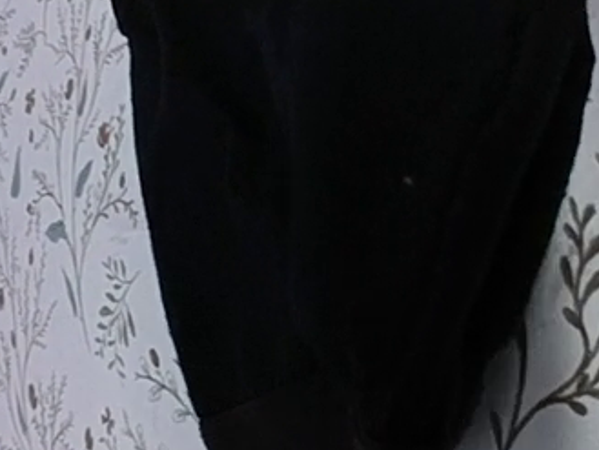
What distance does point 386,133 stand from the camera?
0.468 feet

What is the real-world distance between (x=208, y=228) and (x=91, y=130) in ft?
0.399

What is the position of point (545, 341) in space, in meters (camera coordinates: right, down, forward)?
(0.053, 0.026, 0.128)

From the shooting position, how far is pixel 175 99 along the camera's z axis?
0.204 m

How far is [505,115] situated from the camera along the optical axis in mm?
125

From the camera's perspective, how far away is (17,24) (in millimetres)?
384

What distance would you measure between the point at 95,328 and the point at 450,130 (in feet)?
0.658

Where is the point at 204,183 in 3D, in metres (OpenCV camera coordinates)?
(-0.030, -0.013, 0.195)

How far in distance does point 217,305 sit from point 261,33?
83mm

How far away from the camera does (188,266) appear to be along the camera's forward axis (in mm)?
199

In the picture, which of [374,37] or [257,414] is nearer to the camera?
[374,37]

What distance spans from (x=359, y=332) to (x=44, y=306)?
233 millimetres

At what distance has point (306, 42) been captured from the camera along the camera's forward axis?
0.521ft

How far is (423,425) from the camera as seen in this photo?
13.0 centimetres

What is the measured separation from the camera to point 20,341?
344 millimetres

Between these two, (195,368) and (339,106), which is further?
(195,368)

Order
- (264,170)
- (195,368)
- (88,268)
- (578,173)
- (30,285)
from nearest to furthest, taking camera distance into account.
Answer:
1. (578,173)
2. (264,170)
3. (195,368)
4. (88,268)
5. (30,285)
